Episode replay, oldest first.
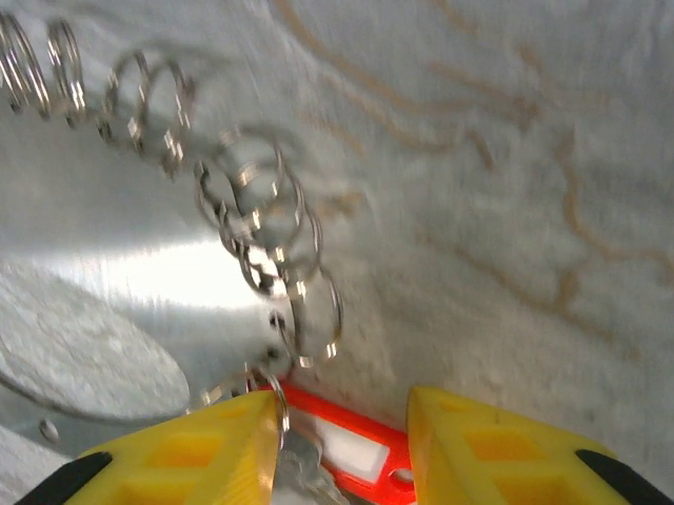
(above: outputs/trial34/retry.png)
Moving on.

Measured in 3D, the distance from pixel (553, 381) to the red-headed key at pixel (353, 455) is 2.0in.
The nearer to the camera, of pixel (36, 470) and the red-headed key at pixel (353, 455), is the red-headed key at pixel (353, 455).
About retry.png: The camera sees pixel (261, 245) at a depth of 3.8in.
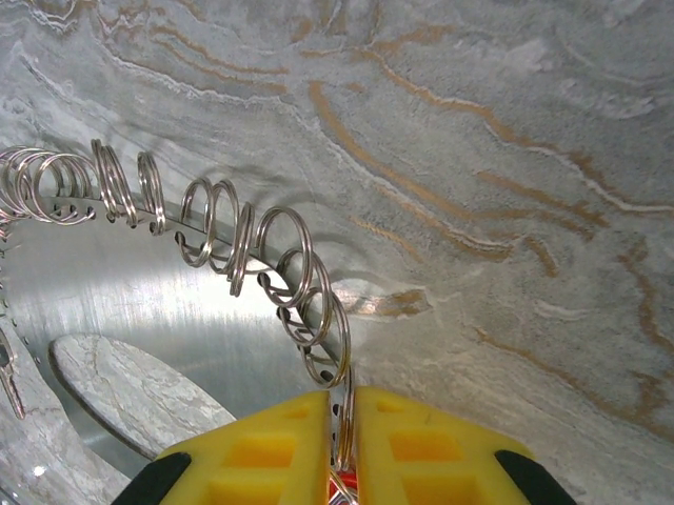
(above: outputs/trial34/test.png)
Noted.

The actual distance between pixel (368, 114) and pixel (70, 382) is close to 7.0in.
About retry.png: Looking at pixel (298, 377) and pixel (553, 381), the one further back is pixel (298, 377).
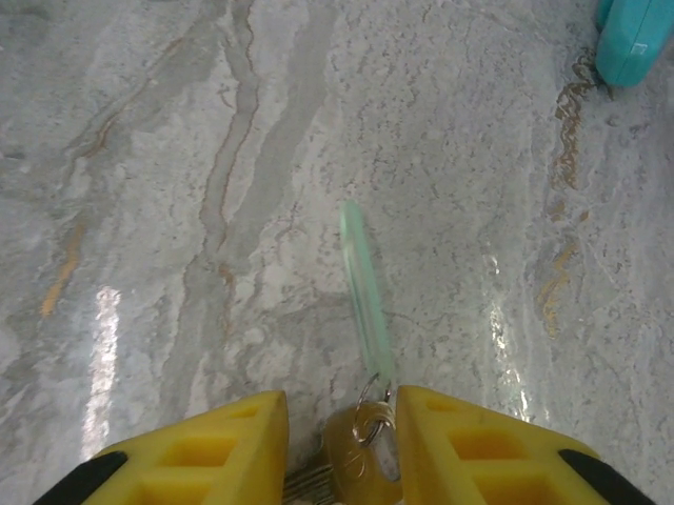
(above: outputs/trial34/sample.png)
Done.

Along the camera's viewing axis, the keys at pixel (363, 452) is 4.0in out.
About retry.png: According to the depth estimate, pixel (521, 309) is 3.2in from the camera.
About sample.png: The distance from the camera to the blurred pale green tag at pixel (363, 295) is 4.6in.
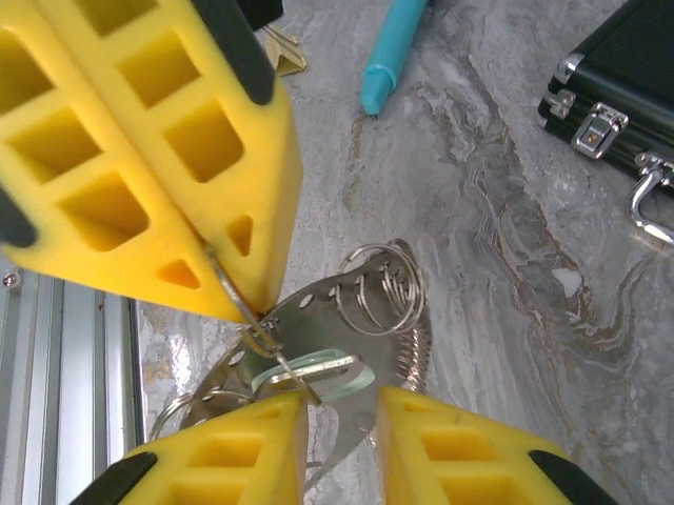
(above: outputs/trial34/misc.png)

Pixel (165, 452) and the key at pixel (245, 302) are 1.1in apart.
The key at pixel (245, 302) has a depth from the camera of 2.8in.
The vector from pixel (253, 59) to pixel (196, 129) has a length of 0.6in.
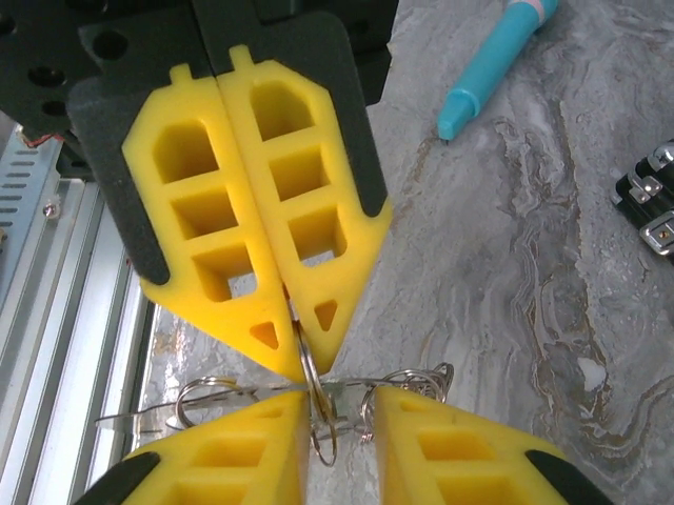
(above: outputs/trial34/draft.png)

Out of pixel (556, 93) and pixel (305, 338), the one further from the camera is pixel (556, 93).
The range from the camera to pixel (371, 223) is 3.3in.
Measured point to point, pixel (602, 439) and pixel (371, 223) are 10.4in apart.
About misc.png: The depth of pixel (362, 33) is 17.0in.
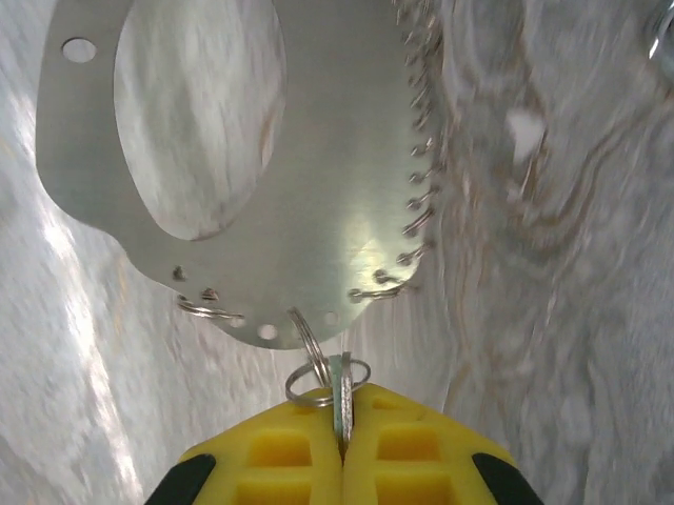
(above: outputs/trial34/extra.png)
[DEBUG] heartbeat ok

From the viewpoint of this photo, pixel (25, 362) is 5.8in away.
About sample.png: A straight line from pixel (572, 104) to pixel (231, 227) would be 5.3in long.
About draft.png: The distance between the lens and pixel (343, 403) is 9.8in.
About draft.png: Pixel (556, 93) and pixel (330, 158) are 15.5in apart.
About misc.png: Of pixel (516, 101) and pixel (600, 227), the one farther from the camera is pixel (516, 101).
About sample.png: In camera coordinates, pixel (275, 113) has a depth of 5.3in.
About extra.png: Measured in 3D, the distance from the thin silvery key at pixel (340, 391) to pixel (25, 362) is 5.2in.
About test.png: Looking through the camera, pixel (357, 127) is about 3.3in away.
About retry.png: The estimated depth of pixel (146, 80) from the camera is 3.8in.
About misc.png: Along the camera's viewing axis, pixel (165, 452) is 2.6in out.
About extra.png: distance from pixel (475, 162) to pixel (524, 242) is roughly 1.7in
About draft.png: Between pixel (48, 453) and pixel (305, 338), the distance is 9.6in.
